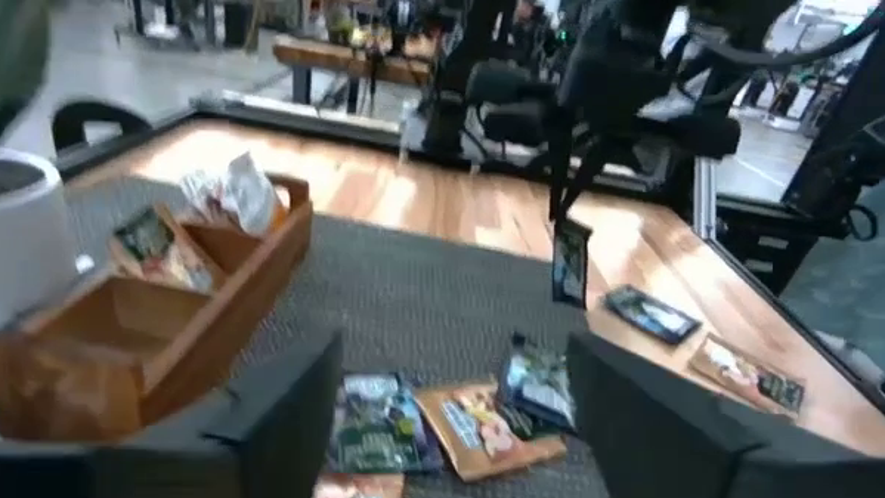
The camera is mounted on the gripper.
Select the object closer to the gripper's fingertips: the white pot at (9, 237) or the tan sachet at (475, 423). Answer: the tan sachet
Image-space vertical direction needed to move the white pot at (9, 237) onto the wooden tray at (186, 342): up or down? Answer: down
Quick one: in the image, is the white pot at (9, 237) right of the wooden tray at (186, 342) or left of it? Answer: left
